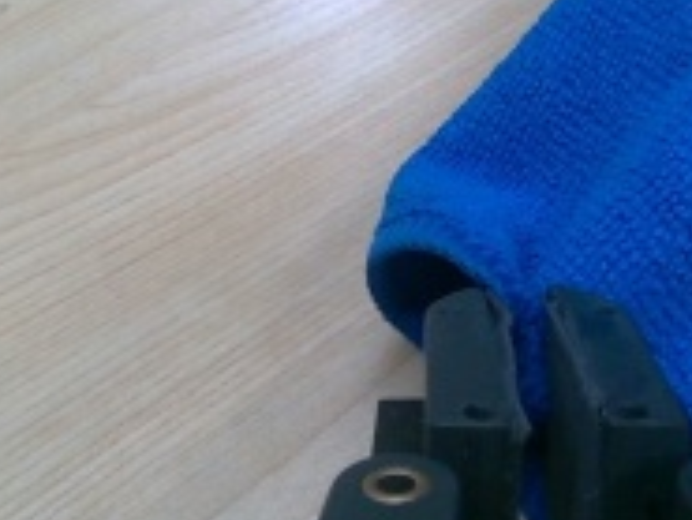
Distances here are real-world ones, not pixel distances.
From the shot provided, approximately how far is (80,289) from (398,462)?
11.2 centimetres

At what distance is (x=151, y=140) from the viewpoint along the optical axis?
19.1cm

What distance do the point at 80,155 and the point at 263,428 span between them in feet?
0.272

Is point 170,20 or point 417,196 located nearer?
point 417,196

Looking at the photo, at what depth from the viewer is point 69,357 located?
0.526 ft

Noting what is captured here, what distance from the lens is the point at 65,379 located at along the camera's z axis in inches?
6.20

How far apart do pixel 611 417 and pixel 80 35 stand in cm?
18.3

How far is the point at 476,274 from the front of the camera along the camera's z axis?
0.382 ft

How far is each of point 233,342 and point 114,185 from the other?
51 mm

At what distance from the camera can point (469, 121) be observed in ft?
0.494

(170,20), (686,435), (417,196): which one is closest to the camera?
(686,435)

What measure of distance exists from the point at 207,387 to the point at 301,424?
0.77 inches

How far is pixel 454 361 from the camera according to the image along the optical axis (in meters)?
0.089

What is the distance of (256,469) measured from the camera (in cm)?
14.2

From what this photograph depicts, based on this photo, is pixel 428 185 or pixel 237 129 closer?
pixel 428 185

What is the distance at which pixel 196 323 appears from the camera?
16.1 cm

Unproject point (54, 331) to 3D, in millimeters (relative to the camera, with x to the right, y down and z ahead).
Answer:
(-56, 14, 164)

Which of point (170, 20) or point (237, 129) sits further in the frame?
point (170, 20)

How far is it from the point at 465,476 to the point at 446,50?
140 mm

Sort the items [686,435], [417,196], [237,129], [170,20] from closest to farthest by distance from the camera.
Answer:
[686,435] < [417,196] < [237,129] < [170,20]

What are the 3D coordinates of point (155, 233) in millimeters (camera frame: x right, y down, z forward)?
(-39, -5, 175)

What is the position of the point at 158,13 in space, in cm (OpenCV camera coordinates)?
(-4.7, -6.3, 21.8)

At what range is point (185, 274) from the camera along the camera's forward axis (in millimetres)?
168
